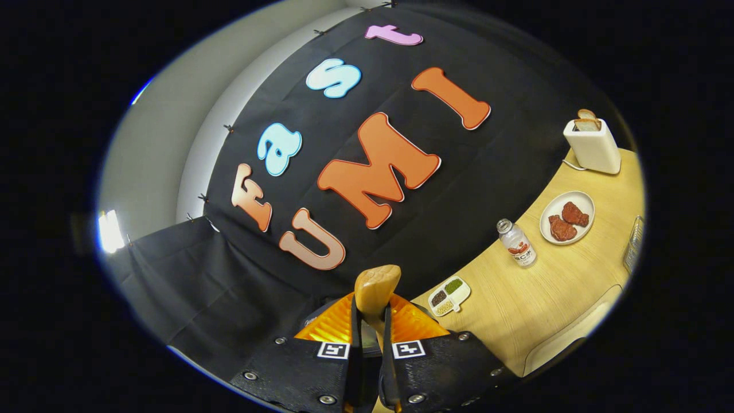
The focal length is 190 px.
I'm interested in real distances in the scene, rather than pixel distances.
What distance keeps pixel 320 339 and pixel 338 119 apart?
705 millimetres

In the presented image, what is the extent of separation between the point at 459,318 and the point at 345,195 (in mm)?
637

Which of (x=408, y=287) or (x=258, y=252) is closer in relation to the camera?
(x=408, y=287)

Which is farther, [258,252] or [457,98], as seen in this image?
[258,252]

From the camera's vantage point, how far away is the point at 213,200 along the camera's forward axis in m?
0.87

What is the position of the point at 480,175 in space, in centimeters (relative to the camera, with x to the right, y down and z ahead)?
(40.3, -14.6, 55.9)

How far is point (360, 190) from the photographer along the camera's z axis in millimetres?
657

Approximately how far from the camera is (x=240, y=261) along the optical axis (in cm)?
85.8

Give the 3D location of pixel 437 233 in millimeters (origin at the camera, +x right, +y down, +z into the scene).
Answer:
(263, 95, 658)

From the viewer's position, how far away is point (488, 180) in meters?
0.56

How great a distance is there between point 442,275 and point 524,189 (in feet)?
1.78

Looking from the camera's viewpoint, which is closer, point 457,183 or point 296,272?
point 457,183

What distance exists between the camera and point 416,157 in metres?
0.59

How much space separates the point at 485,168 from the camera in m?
0.55

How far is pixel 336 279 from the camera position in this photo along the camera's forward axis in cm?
88.0

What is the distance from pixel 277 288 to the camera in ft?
2.79

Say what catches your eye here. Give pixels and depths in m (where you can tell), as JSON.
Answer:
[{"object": "toaster", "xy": [593, 149]}, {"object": "plate", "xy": [581, 201]}, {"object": "bottle", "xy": [516, 243], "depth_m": 0.349}]

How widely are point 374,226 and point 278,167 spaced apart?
494 millimetres
